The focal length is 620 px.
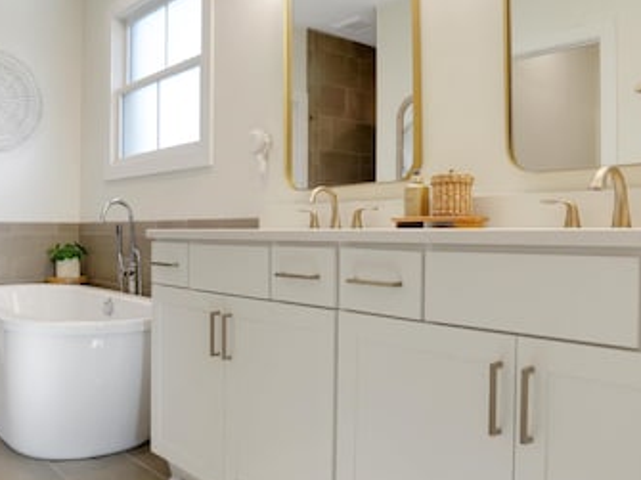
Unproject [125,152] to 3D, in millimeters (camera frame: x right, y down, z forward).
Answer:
(-1186, -534, 3588)

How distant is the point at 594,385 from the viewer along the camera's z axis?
1.12m

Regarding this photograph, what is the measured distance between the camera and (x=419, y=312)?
1363mm

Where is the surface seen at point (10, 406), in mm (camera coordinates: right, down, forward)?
(-1245, 672, 2312)

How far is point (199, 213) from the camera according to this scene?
2.92 metres

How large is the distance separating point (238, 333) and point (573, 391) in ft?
3.11

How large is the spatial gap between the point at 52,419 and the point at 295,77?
165 centimetres

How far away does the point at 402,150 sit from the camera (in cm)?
210

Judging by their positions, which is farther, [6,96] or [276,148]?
[6,96]

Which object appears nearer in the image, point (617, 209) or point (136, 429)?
point (617, 209)

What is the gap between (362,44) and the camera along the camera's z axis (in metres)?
2.20

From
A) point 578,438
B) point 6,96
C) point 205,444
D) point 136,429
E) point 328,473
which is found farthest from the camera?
point 6,96

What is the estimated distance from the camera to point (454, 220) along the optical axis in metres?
1.77

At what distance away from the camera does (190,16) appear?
3.20 m

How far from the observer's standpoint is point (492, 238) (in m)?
1.24

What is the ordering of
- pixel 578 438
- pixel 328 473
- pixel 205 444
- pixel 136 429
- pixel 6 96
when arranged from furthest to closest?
pixel 6 96 → pixel 136 429 → pixel 205 444 → pixel 328 473 → pixel 578 438

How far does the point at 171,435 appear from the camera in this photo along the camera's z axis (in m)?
2.08

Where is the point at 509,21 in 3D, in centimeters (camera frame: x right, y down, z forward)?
(51, -61, 182)

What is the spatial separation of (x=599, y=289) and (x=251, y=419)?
101 centimetres

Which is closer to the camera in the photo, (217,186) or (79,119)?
(217,186)

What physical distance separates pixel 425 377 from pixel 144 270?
2.23m

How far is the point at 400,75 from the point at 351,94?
8.7 inches

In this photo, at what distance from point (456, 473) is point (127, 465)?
1.51 metres
